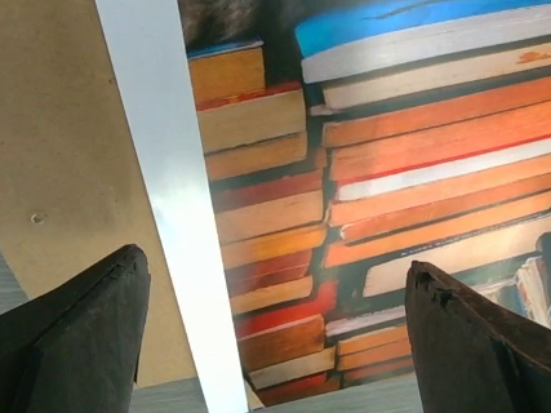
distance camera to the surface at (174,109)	146 millimetres.
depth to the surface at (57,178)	154 millimetres.
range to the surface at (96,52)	131 millimetres.
